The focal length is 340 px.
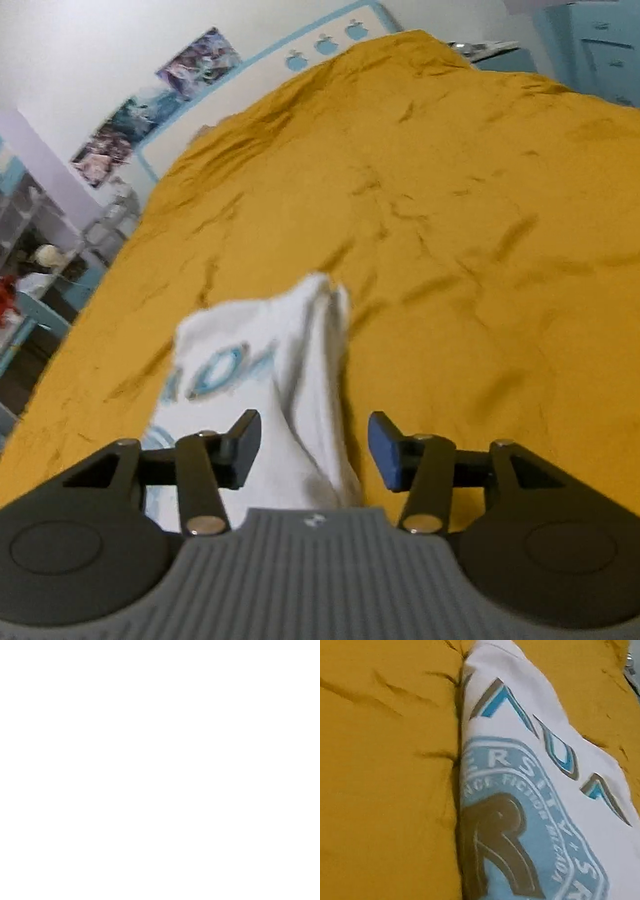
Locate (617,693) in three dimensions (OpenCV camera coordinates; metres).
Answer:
(0.409, -0.246, 0.940)

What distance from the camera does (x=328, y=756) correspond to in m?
0.190

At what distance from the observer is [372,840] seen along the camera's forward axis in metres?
0.180

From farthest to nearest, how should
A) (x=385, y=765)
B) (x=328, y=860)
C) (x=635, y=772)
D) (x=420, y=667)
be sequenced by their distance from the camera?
(x=635, y=772), (x=420, y=667), (x=385, y=765), (x=328, y=860)

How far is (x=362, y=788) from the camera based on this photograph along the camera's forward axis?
0.638ft

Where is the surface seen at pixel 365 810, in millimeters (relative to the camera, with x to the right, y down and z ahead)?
(-68, 22, 187)

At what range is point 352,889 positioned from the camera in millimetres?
154

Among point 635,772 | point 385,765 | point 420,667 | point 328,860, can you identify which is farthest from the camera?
point 635,772

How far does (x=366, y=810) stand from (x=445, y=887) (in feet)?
0.214

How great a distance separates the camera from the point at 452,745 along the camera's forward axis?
0.891 feet

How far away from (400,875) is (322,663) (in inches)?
6.53

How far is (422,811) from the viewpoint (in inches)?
8.46

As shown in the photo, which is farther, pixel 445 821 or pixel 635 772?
pixel 635 772

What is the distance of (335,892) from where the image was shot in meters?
0.148

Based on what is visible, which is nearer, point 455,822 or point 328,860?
point 328,860

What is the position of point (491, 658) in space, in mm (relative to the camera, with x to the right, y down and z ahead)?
(11, -126, 362)

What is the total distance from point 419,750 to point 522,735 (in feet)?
0.296

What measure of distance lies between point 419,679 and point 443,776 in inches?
3.99

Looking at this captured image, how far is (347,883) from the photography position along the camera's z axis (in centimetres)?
15.5

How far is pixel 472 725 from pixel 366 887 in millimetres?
161

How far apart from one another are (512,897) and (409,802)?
89 millimetres

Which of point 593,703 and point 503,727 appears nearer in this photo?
point 503,727

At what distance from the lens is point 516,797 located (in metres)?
0.225
